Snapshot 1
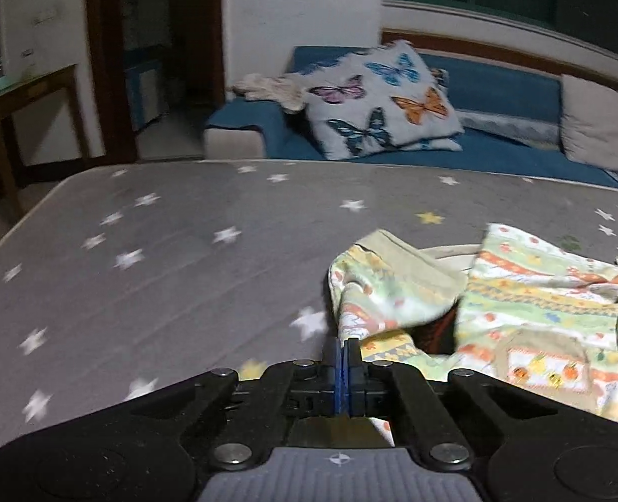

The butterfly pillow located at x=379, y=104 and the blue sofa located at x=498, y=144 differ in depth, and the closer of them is the butterfly pillow.
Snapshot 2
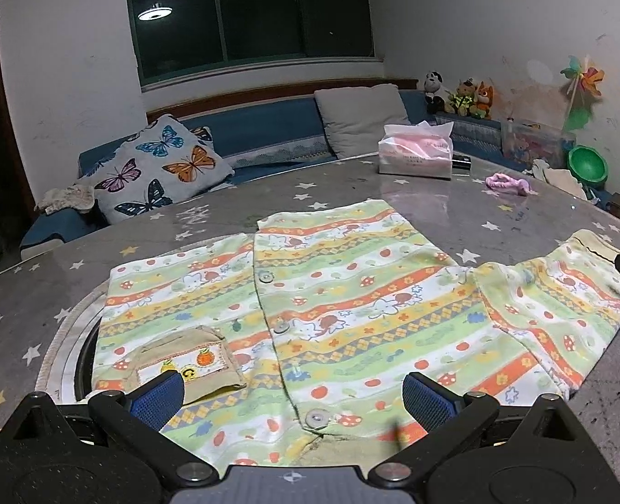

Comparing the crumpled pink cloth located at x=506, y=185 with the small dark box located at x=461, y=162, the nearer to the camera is the crumpled pink cloth.
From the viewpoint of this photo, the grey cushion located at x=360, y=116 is 1.93m away.
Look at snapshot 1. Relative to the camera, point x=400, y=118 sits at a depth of 1.34m.
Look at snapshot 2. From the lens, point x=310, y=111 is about 1.93m away.
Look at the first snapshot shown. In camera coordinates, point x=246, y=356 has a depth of 0.23m.
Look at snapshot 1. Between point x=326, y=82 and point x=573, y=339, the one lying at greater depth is point x=326, y=82.
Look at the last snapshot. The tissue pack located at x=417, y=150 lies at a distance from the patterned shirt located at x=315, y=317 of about 0.38m.
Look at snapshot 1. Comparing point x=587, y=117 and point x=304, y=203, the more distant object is point x=587, y=117.
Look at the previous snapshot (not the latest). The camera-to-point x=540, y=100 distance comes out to 1.54m.
